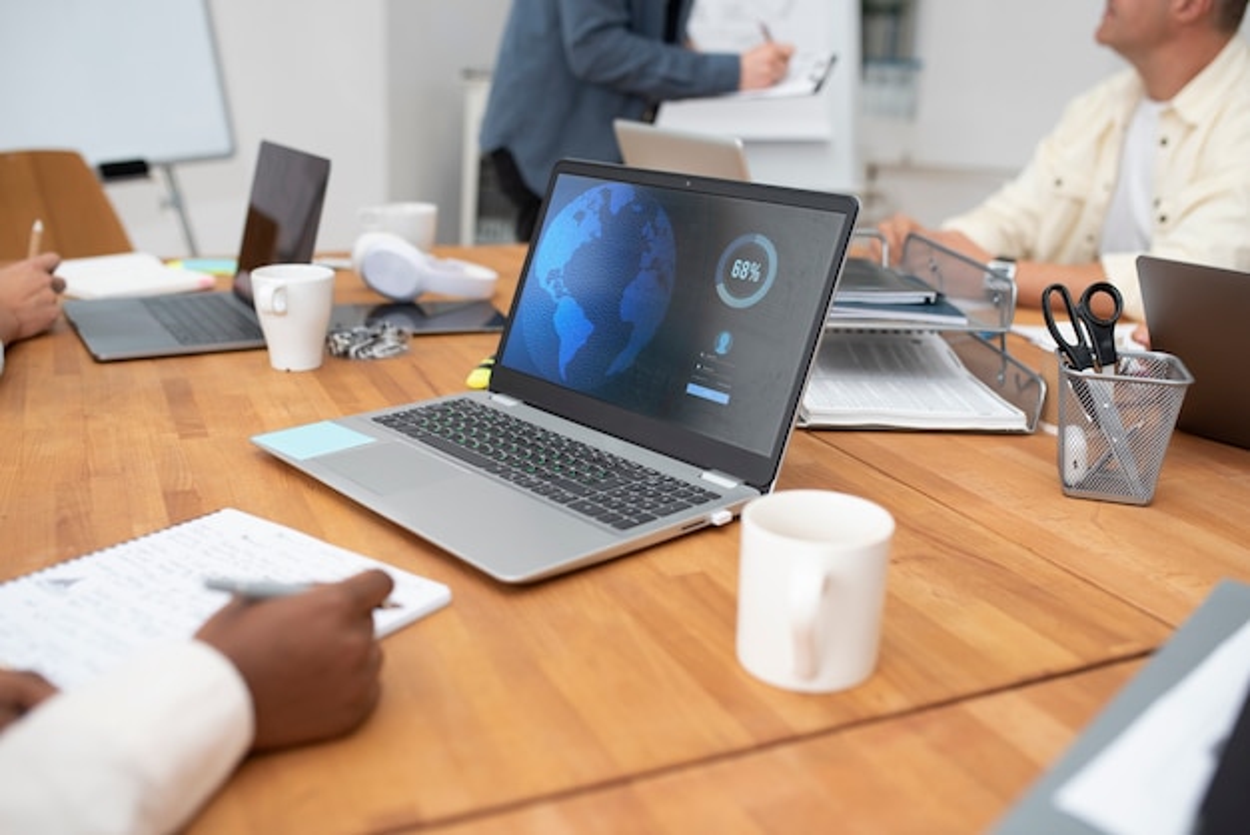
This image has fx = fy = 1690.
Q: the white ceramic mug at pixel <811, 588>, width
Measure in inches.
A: 3.0
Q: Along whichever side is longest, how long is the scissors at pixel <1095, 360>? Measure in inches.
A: 6.0
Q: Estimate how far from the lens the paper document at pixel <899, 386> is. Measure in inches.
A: 53.0
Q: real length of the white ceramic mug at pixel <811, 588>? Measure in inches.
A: 4.2
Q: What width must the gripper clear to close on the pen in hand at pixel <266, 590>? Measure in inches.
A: 0.4
